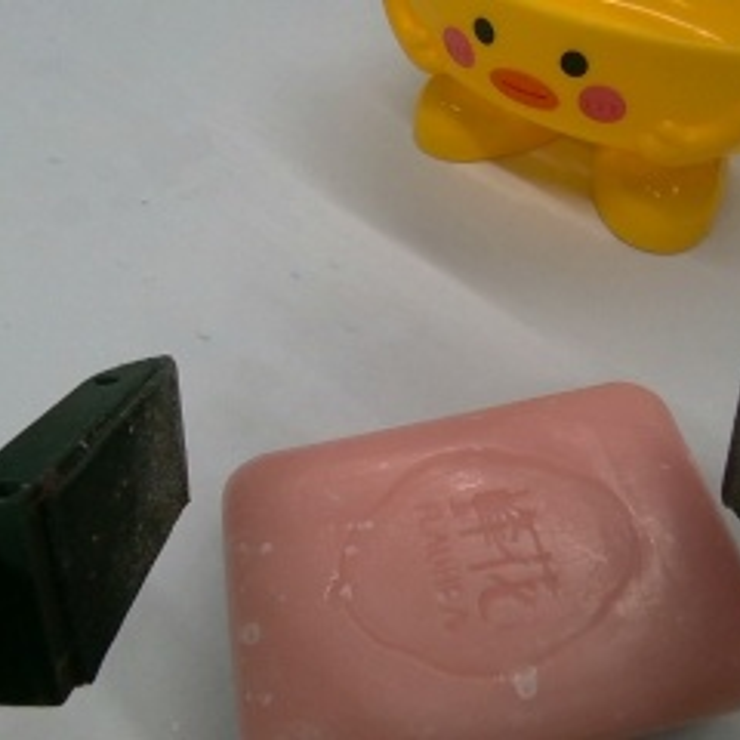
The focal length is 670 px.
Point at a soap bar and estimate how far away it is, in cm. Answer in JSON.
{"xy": [494, 590], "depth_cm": 9.4}
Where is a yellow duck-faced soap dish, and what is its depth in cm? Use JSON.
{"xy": [679, 84], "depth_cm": 12.5}
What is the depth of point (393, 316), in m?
0.16
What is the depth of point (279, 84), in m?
0.21
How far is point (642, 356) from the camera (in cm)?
15.0
